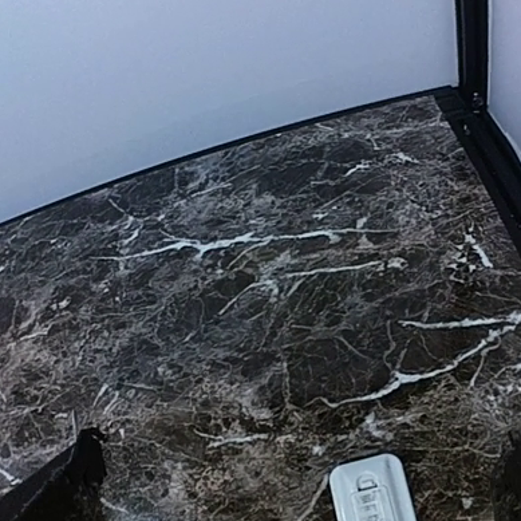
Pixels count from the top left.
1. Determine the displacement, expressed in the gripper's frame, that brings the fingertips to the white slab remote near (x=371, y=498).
Right: 1.9 in; down: 6.6 in; forward: 4.0 in
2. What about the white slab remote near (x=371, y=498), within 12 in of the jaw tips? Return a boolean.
True
